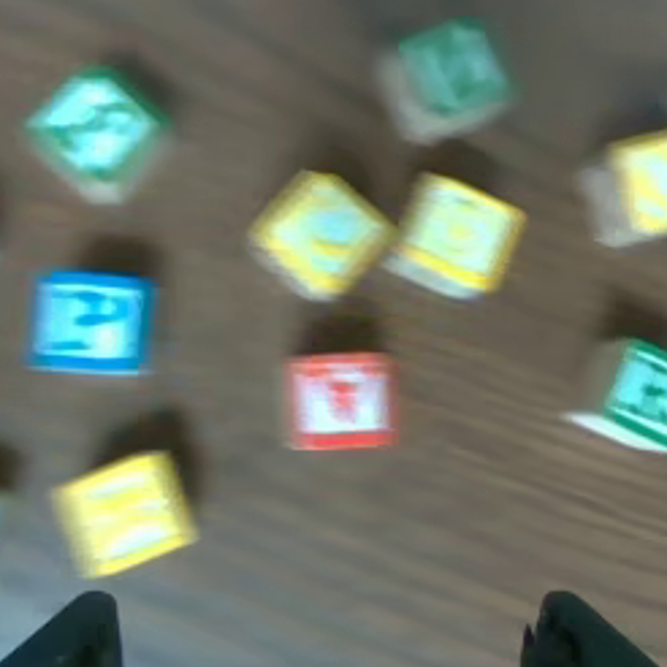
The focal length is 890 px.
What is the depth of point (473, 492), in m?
0.313
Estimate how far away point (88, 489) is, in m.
0.270
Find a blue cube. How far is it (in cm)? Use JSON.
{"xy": [90, 305], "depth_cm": 27.4}
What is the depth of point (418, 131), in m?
0.311
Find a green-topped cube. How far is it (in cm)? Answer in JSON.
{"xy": [98, 128], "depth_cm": 27.9}
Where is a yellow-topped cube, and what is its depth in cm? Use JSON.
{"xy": [123, 505], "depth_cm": 27.1}
